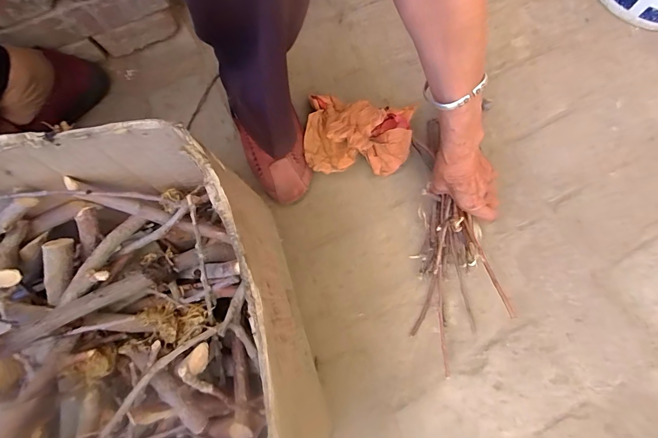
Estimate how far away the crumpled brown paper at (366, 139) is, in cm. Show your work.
Edges: (303, 135), (412, 135)
Real span ≈ 16.2 cm
Apparent span = 412 − 303 = 109 px
Focal length ≈ 360 px
Depth = focal length × real span ÷ apparent span = 360 × 16.2 ÷ 109 = 53.5 cm
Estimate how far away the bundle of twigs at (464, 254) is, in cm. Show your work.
Edges: (430, 119), (510, 316)
Real span ≈ 29.6 cm
Apparent span = √((510 − 430)² + (316 − 119)²) = 213 px
Depth = focal length × real span ÷ apparent span = 360 × 29.6 ÷ 213 = 50.0 cm
